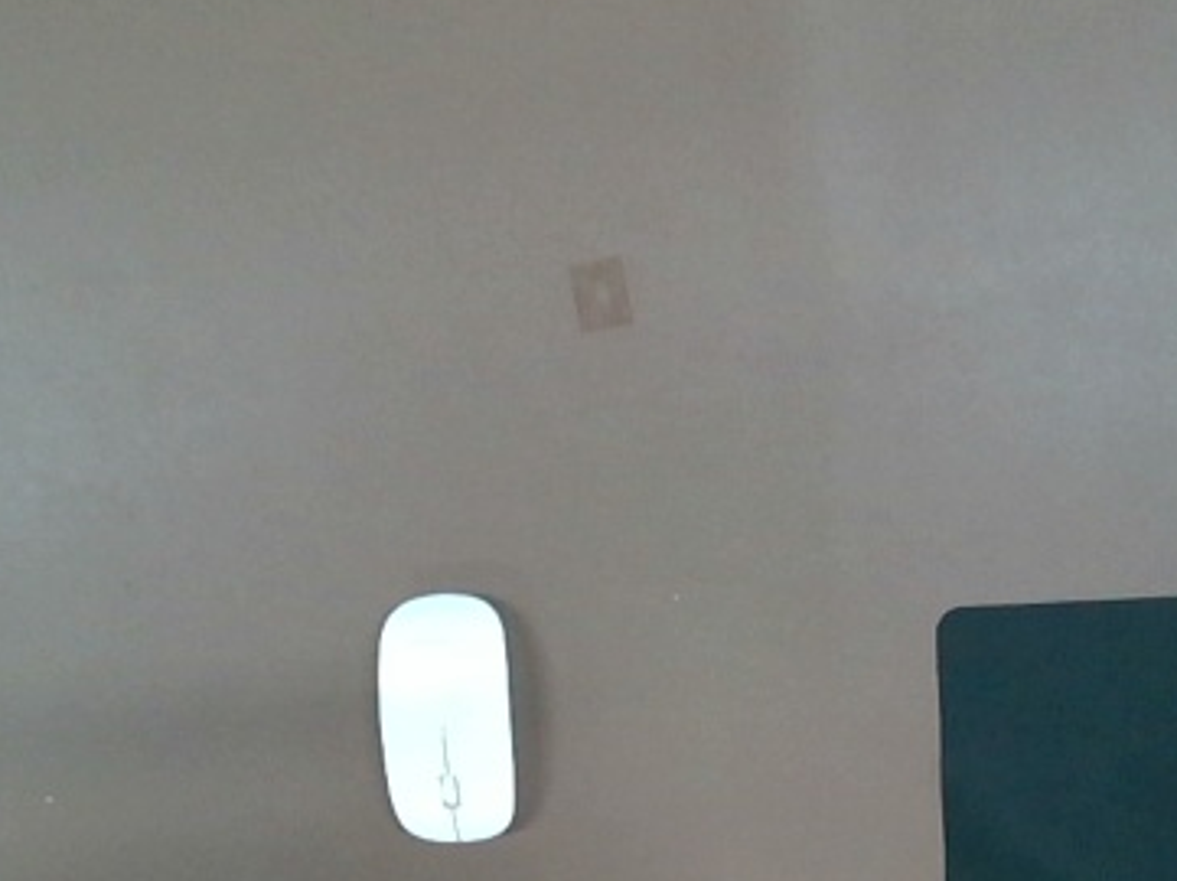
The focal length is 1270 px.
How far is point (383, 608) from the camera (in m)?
0.57
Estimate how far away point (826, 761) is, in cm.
57.1
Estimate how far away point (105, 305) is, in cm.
56.4
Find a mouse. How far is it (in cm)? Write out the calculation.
Position in the image: (448, 761)
Edge pixels: (438, 594), (453, 842)
Size in pixels = √((453 − 438)² + (842 − 594)²) = 248 px
True size ≈ 11.2 cm
Depth = focal length × true size ÷ size in pixels = 1270 × 11.2 ÷ 248 = 57.4 cm
